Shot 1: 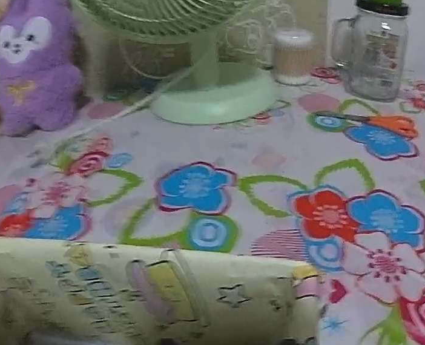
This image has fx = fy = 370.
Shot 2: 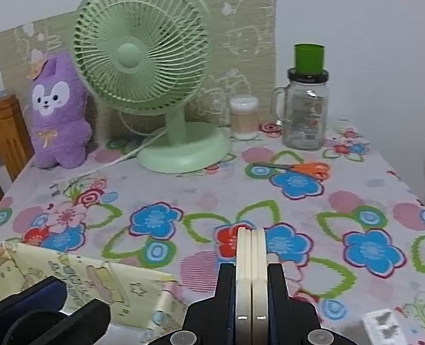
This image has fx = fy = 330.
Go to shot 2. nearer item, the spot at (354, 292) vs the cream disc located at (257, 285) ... The cream disc located at (257, 285)
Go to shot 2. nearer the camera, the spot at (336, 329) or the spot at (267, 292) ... The spot at (267, 292)
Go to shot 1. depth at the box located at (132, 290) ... 0.16m
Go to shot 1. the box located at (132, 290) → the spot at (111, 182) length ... 0.22m
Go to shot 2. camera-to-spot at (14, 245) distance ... 0.27m
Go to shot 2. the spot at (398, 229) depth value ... 0.38m
